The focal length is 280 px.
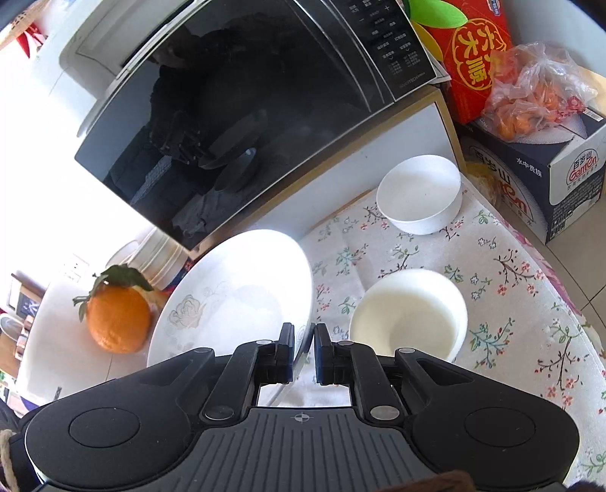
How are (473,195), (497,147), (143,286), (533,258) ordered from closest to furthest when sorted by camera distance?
(533,258) → (473,195) → (143,286) → (497,147)

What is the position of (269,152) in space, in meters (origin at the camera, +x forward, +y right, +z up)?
(0.339, -0.043, 0.139)

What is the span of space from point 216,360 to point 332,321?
264mm

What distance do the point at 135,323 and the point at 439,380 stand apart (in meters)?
0.36

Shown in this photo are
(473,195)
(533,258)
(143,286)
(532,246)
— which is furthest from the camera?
(143,286)

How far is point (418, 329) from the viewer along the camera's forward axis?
266mm

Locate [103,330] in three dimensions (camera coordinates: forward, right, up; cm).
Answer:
(28.8, -25.5, -8.8)

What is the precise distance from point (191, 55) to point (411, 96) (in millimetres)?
319

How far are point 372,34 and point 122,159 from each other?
344 mm

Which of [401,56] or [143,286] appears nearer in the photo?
[401,56]

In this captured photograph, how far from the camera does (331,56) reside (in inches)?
10.48

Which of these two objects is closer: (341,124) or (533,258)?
(533,258)

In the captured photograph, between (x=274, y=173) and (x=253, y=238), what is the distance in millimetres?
197

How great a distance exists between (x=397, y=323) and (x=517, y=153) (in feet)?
1.33

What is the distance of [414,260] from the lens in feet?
1.04

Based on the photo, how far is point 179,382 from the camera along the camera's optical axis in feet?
0.22

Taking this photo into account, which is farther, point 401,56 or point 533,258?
point 401,56

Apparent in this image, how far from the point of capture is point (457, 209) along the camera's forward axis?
0.28 m

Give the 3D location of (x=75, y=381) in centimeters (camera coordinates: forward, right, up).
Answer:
(30.0, -35.2, -18.4)

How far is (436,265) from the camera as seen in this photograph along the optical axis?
0.29m

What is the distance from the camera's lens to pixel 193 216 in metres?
0.38

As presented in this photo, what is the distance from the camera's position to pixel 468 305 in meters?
0.25

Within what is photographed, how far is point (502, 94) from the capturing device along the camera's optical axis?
0.35m
